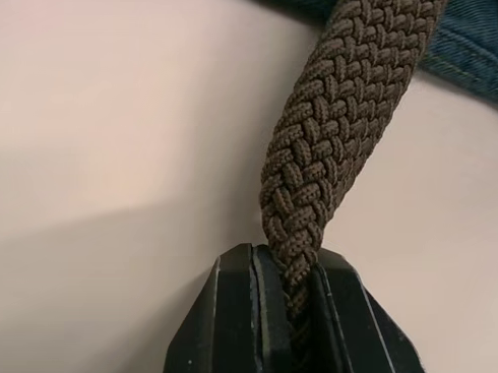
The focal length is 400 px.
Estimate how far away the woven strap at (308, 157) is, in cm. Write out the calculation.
Real size ≈ 2.0 cm
Opposite edges: (270, 143), (356, 176)
Size in the image = √((356 - 270)² + (176 - 143)²) = 92 px
Depth = focal length · real size / size in the image = 400 · 2.0 / 92 = 8.7 cm
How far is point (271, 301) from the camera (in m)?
0.07
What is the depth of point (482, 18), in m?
0.15
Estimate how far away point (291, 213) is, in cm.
8.0
